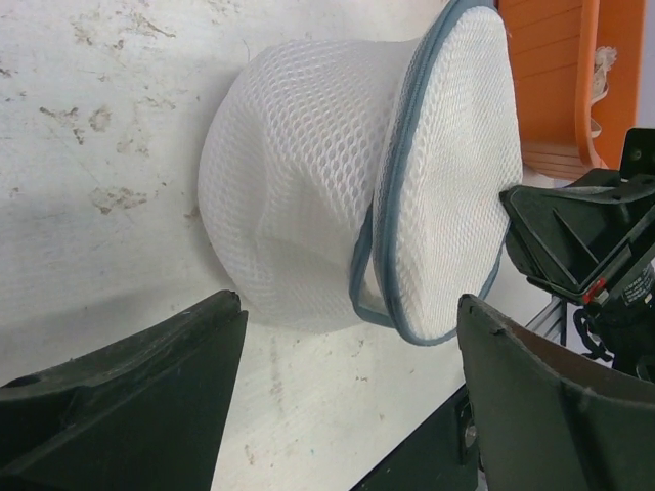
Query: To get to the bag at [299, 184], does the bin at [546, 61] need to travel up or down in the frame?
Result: down
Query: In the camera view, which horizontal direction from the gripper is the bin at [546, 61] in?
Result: right
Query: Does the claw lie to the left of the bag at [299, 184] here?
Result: no
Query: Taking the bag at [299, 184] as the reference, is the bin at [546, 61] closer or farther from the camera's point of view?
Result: farther
